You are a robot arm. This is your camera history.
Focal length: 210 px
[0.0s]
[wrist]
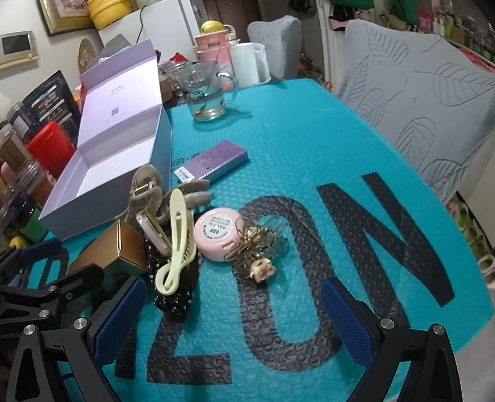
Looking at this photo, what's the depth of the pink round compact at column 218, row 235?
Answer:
18.0 centimetres
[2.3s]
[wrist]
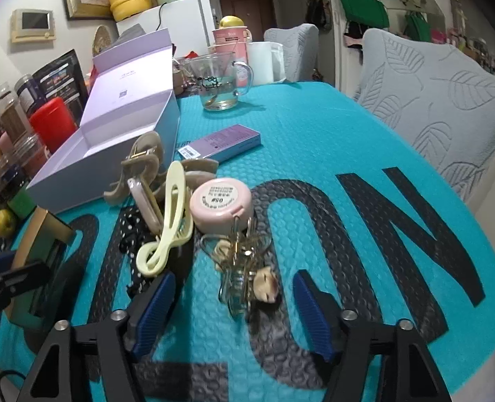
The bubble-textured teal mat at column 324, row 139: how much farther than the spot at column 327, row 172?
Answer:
4.9 centimetres
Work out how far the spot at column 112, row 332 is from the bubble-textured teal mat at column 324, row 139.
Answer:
27.7 centimetres
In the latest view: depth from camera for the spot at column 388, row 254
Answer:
12.6 centimetres
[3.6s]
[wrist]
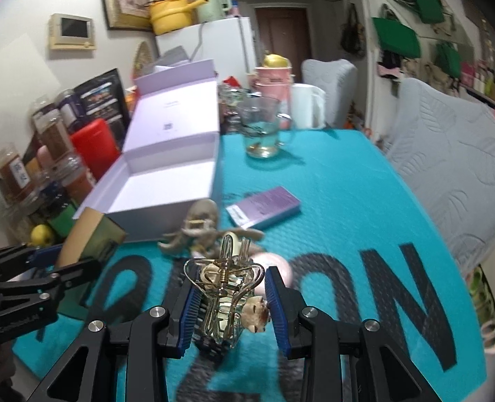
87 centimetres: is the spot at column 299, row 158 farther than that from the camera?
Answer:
No
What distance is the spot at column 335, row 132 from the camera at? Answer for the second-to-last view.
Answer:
26.0 centimetres
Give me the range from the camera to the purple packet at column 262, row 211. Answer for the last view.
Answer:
27.0 centimetres
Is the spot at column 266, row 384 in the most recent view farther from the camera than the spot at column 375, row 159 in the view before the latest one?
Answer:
No
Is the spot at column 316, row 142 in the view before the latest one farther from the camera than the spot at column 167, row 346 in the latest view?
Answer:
Yes
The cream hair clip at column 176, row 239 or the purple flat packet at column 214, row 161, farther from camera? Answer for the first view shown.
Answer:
The purple flat packet
